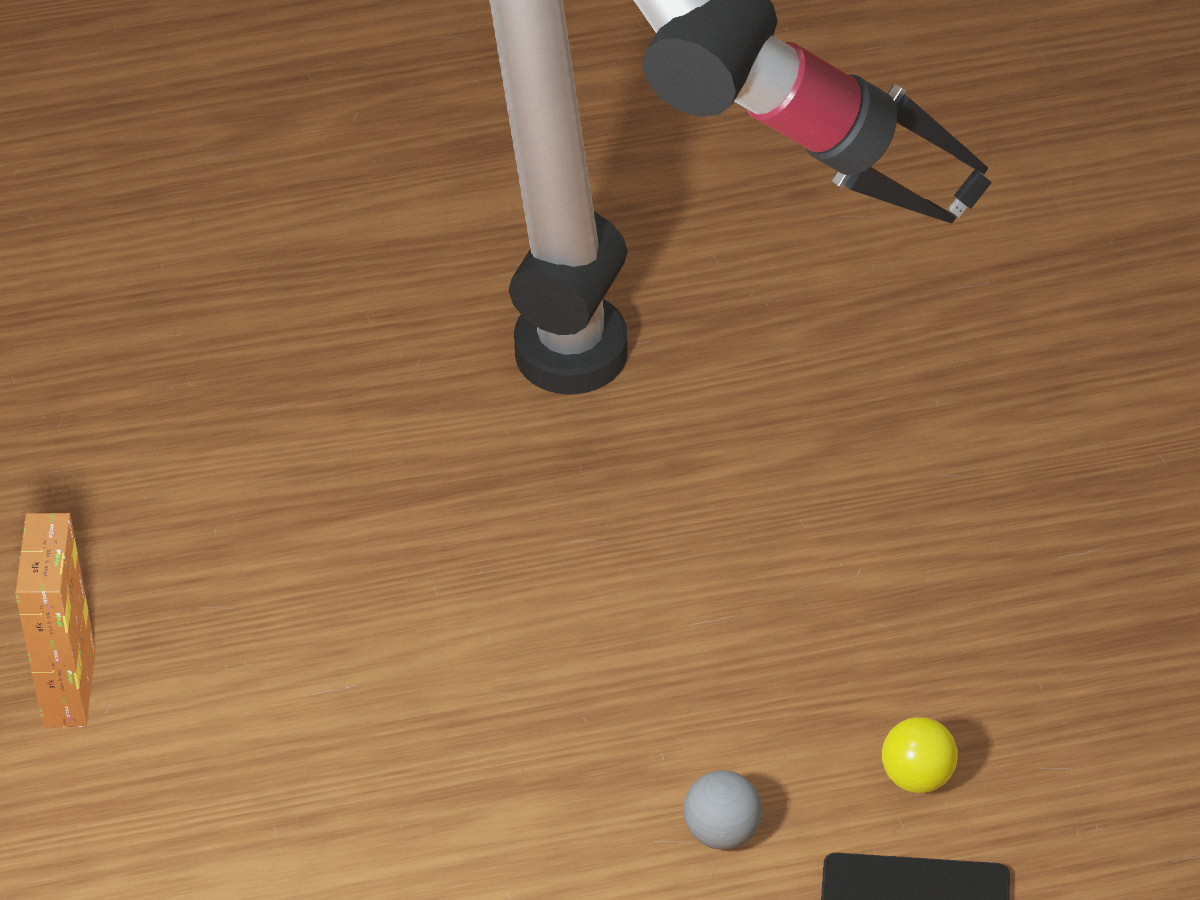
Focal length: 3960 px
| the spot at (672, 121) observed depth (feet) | 12.9 |
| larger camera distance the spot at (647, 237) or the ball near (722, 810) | spot at (647, 237) |
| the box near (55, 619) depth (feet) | 11.0 |
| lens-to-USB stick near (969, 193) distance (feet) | 11.0 |
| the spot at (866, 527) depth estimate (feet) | 11.8 |
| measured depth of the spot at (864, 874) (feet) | 10.9 |
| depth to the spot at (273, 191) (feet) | 12.7 |
